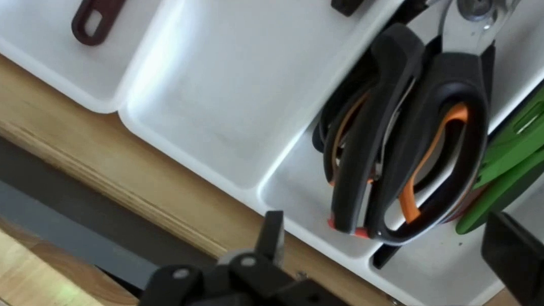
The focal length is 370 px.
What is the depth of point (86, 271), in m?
0.35
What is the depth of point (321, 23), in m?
0.24
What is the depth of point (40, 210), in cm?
19.2
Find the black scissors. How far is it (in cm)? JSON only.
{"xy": [409, 110], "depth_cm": 19.1}
